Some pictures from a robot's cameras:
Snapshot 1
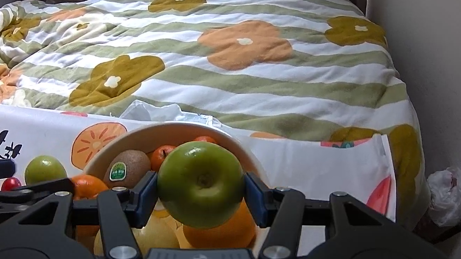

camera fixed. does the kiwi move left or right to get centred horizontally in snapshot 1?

right

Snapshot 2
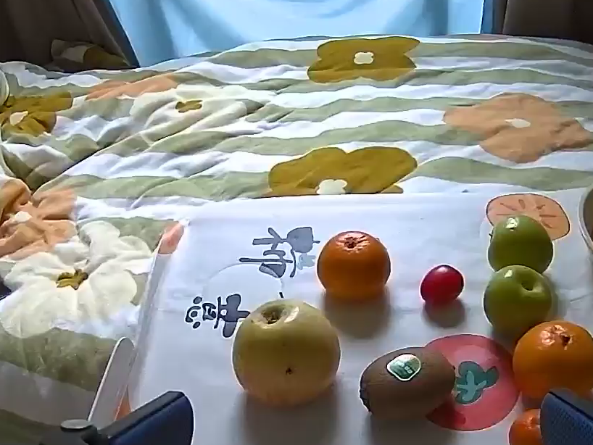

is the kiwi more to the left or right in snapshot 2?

right

